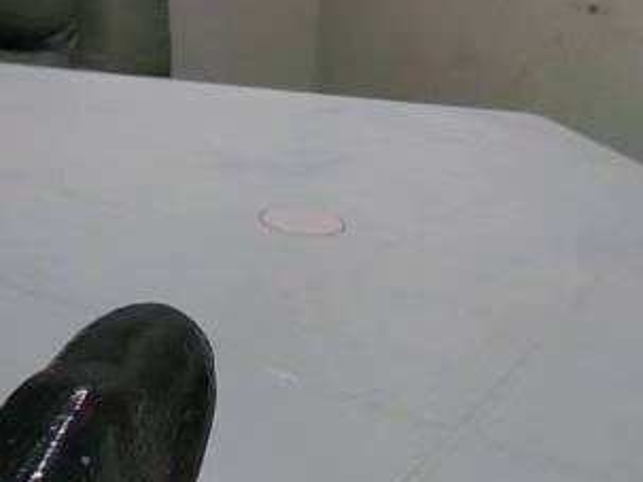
In the real scene, pixel (x=569, y=43) and pixel (x=209, y=257) are separated by 75 cm, point to point.
In the real scene, pixel (x=387, y=419) and pixel (x=298, y=300) are separated by 10 cm, point to point.
In the real scene, pixel (x=257, y=211) and pixel (x=177, y=219) are separated by 5 cm, point to point.
Pixel (x=387, y=419) and pixel (x=164, y=204) differ in depth, and the closer of them is pixel (x=387, y=419).
